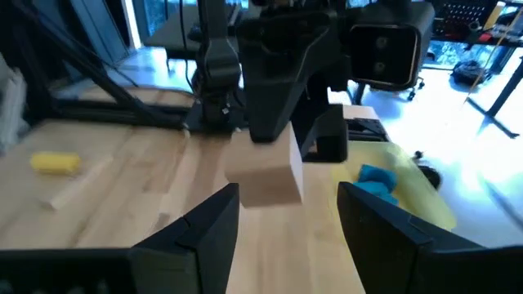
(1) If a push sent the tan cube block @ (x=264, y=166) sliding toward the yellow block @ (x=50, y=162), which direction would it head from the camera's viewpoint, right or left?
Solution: left
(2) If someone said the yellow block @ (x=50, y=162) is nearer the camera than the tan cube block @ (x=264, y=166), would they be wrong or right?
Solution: wrong
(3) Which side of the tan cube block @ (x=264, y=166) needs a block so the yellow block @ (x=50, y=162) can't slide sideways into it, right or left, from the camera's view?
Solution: left
